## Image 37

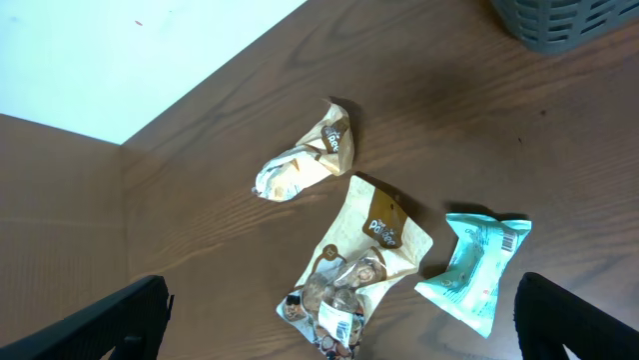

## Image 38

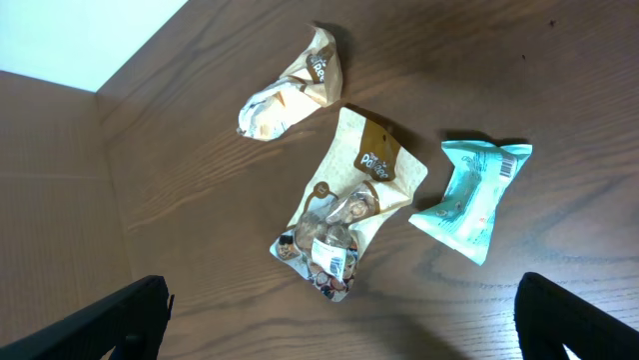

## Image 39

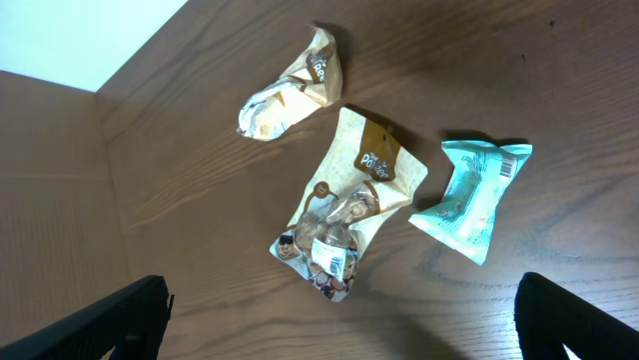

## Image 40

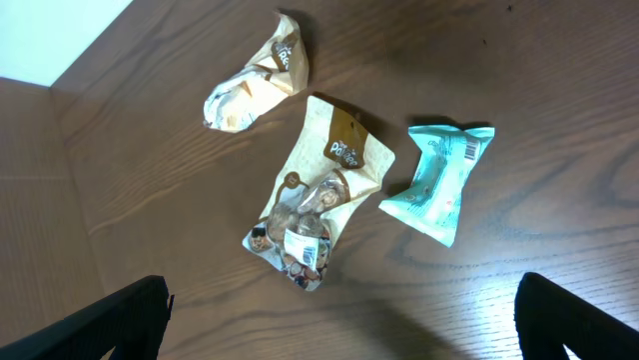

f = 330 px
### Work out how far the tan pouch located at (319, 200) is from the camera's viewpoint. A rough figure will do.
The tan pouch located at (319, 200) sits about 39 cm away.

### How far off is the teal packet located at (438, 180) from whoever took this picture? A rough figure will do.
It's 32 cm away.

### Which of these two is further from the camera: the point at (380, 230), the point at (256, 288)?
The point at (256, 288) is deeper.

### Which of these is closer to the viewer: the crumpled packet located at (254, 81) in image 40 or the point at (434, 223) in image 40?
The point at (434, 223) in image 40 is nearer.

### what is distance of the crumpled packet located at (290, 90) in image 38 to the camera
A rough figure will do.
I'd say 42 cm.

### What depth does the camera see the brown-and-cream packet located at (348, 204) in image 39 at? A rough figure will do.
The camera is 39 cm from the brown-and-cream packet located at (348, 204) in image 39.

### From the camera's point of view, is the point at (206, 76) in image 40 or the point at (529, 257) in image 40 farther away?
It's the point at (206, 76) in image 40.

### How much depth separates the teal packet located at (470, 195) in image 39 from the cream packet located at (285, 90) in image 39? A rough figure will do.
Estimated 10 cm.

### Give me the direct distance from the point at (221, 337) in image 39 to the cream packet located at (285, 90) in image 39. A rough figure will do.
They're about 42 cm apart.

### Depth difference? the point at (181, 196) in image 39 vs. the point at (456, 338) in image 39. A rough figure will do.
By about 23 cm.

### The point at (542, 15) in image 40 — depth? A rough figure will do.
32 cm or so.

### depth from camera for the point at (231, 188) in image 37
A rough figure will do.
Maybe 59 cm.

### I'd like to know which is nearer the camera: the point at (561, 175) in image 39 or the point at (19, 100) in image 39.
The point at (561, 175) in image 39, I think.

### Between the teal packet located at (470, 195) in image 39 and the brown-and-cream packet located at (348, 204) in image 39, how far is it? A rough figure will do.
Straight line: 14 cm.

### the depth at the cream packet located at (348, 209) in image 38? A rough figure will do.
Around 39 cm.

